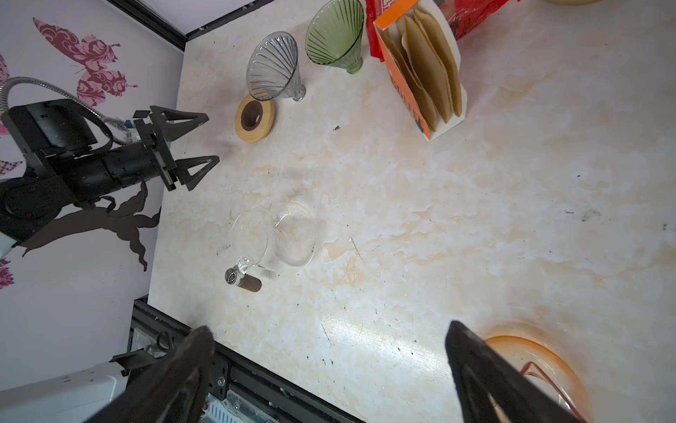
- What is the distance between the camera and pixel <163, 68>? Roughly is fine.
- 70cm
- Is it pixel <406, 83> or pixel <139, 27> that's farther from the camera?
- pixel <139, 27>
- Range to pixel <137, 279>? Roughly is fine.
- 68cm
